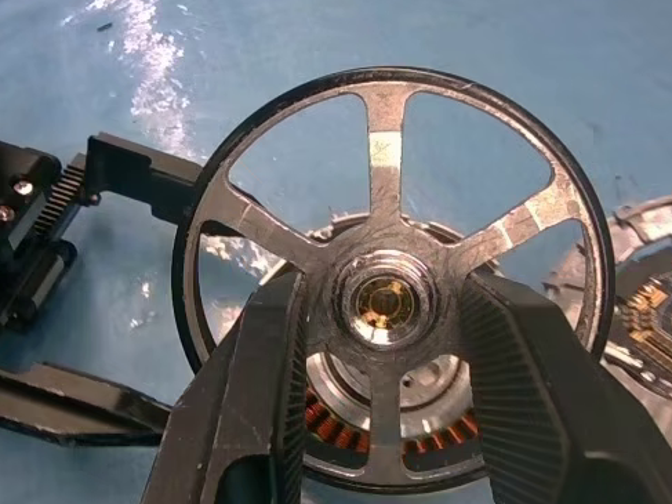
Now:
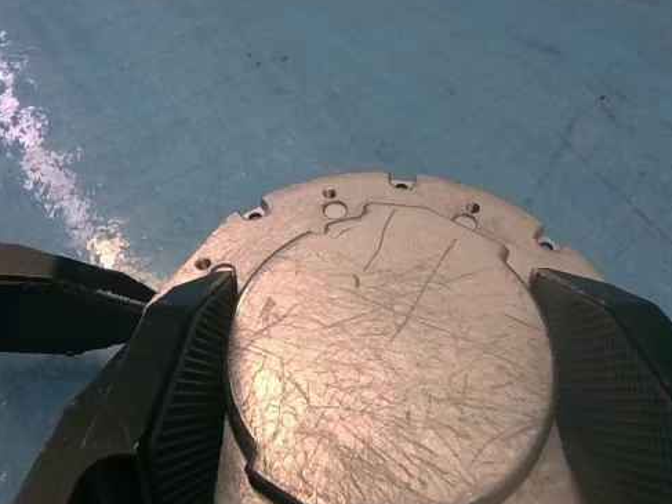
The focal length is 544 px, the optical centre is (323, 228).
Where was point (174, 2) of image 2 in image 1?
[317, 9]
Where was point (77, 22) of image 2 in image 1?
[242, 9]
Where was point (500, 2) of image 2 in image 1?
[571, 74]
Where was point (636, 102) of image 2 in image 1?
[642, 188]
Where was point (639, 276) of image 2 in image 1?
hidden
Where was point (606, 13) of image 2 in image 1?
[653, 106]
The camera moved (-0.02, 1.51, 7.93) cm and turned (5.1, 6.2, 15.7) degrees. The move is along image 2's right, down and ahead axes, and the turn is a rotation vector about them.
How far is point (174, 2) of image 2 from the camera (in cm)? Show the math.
Match in image 1: (317, 9)
Lens distortion: small
With the camera's turn undone = (317, 9) rotated by (-5.1, -6.2, -15.7) degrees = (208, 78)
Shift in y = 78 - 2 = 76 px
Pixels from centre = 78 - 228 = -150 px
Depth = (focal length * move down - pixels from centre * move ahead) / shift = (544 * 1.51 - (-150) * 7.93) / 76 = (821.44 - (-1189.5)) / 76 = 2010.94 / 76 = 26.5 cm
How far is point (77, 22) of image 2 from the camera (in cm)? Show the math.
Match in image 1: (242, 9)
Lens distortion: small
With the camera's turn undone = (242, 9) rotated by (-5.1, -6.2, -15.7) degrees = (134, 95)
Shift in y = 95 - 22 = 73 px
Pixels from centre = 95 - 228 = -133 px
Depth = (focal length * move down - pixels from centre * move ahead) / shift = (544 * 1.51 - (-133) * 7.93) / 73 = (821.44 - (-1054.69)) / 73 = 1876.13 / 73 = 25.7 cm
